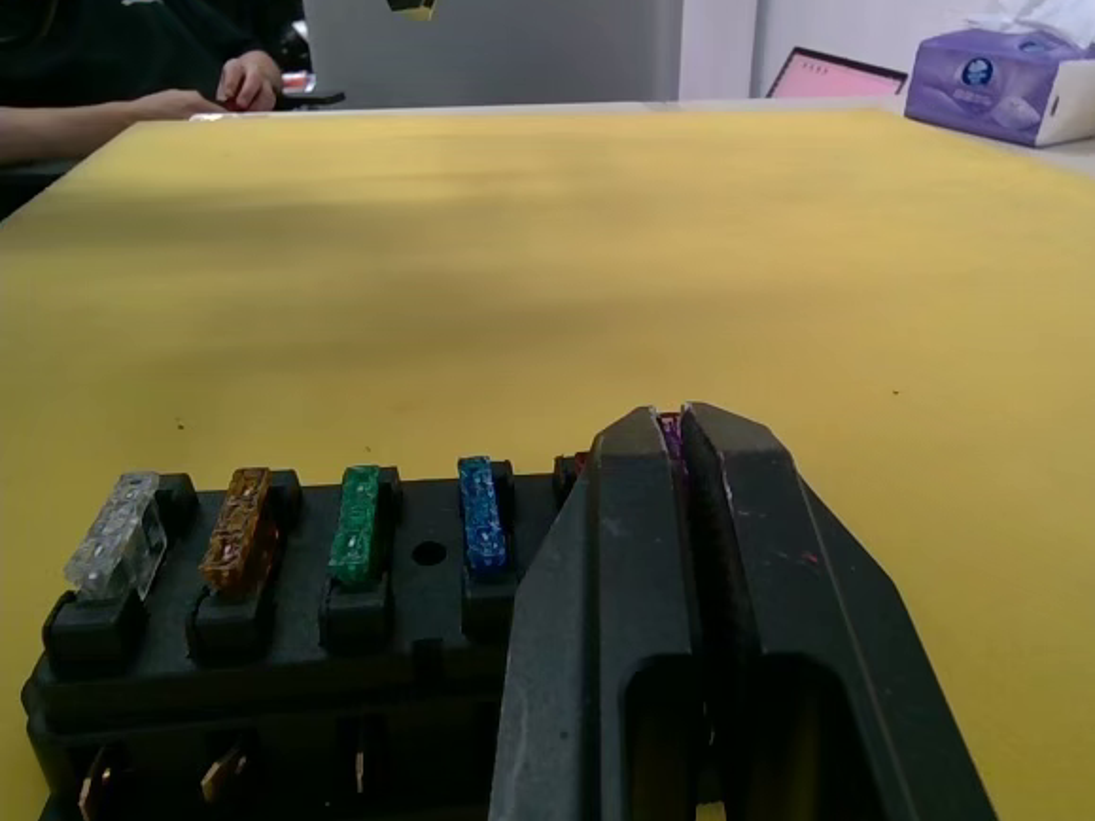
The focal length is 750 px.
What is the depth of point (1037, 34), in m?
0.55
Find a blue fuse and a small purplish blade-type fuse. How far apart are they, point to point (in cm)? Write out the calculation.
Blue fuse: pixel (485, 547), depth ~ 10.1 cm
Small purplish blade-type fuse: pixel (120, 557), depth ~ 9.5 cm
Difference in the image plane ~ 4.6 cm
Depth difference = 10.1 - 9.5 = 0.6 cm
Distance = sqrt(difference in the image plane**2 + depth difference**2) = sqrt(4.6**2 + 0.6**2) = 4.6 cm
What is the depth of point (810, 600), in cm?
6.2
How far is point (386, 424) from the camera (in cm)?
16.9
